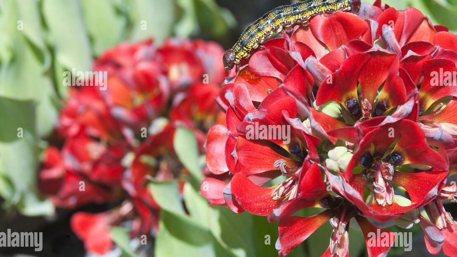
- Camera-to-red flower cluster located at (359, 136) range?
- 8.5 inches.
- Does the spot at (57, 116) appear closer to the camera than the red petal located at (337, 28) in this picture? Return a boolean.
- False
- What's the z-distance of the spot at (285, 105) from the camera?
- 8.8 inches.
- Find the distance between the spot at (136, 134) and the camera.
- 15.0 inches.
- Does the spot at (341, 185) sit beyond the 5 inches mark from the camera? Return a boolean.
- True
